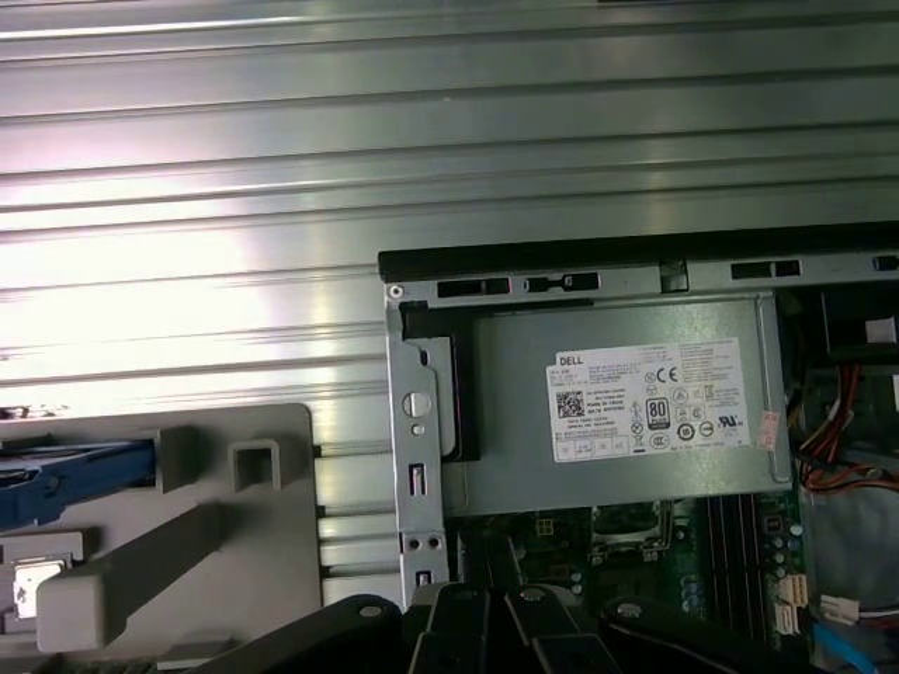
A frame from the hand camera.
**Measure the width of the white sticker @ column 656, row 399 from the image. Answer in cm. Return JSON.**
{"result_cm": 4.2}

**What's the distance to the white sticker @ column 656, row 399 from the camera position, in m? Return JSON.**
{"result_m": 0.216}

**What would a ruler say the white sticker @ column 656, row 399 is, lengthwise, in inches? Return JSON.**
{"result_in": 3.0}

